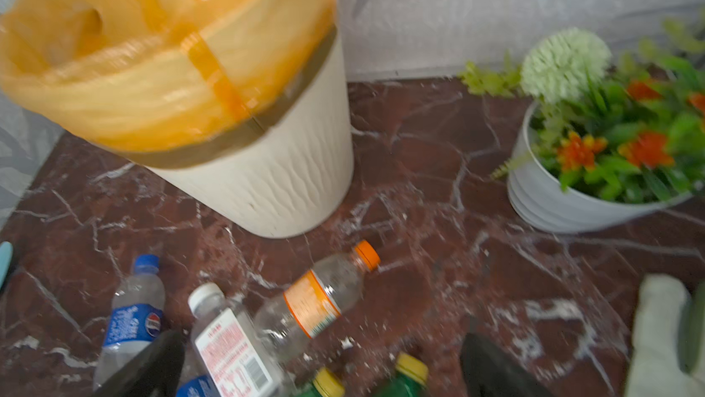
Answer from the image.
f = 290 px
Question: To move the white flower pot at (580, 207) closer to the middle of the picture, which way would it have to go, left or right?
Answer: left

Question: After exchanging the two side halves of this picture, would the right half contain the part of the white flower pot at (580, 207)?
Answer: no

